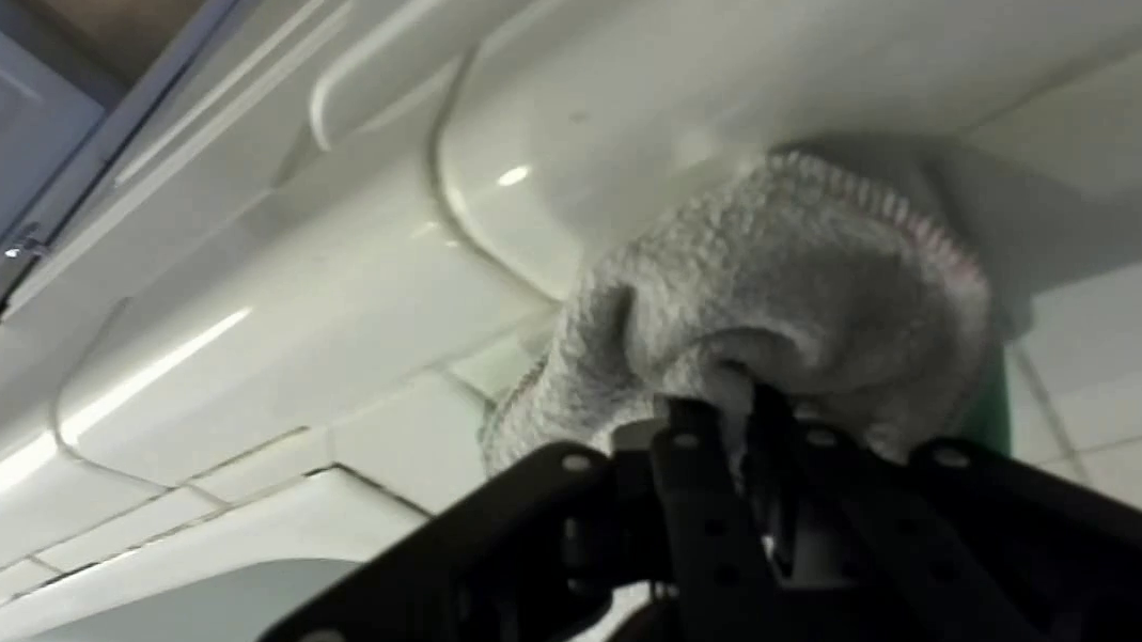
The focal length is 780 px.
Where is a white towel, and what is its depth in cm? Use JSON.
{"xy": [803, 284], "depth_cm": 14.1}
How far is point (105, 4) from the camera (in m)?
1.180
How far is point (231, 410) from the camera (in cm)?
20.6
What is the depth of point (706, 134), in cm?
13.2
